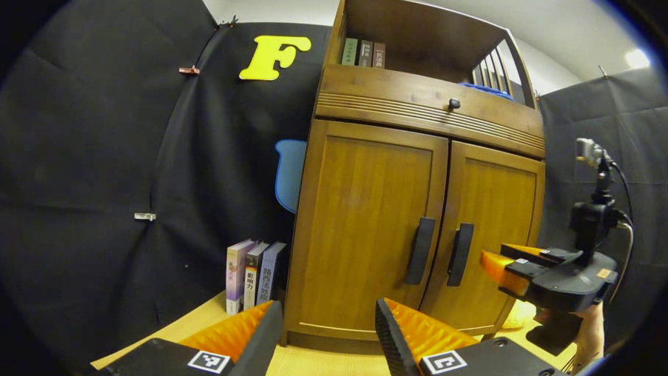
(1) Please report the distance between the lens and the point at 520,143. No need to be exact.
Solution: 17 in from the camera.
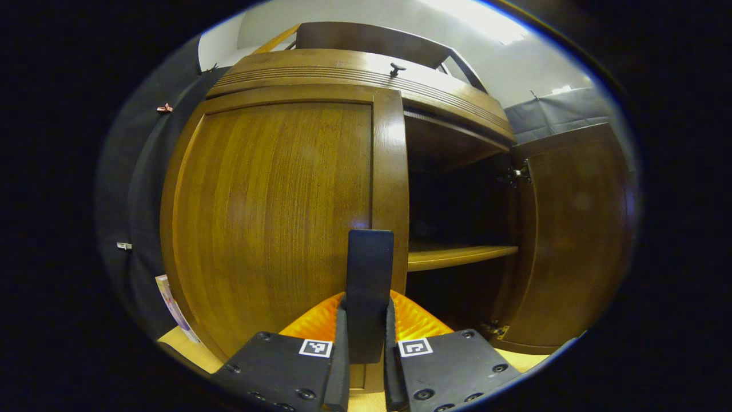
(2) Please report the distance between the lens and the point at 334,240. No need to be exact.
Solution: 6 in from the camera.
